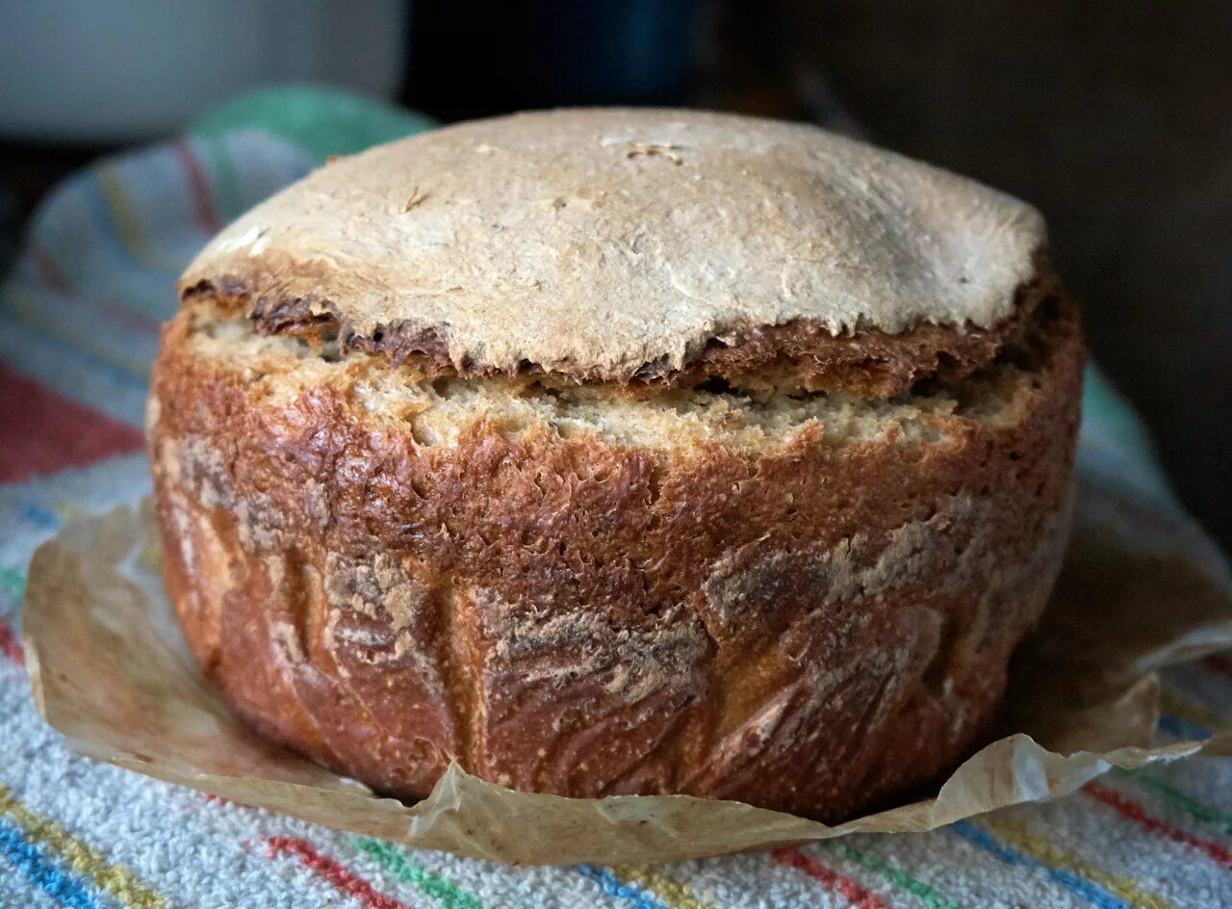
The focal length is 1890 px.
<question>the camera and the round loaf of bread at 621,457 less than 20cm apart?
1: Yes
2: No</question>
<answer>2</answer>
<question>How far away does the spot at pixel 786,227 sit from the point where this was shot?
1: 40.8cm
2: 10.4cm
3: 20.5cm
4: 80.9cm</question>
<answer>1</answer>
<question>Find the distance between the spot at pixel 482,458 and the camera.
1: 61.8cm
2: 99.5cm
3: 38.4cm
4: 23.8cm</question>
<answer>3</answer>
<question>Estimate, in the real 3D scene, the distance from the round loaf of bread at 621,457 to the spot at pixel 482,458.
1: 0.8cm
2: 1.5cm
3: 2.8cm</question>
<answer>3</answer>
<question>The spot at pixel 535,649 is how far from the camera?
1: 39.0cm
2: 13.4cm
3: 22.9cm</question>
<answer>1</answer>
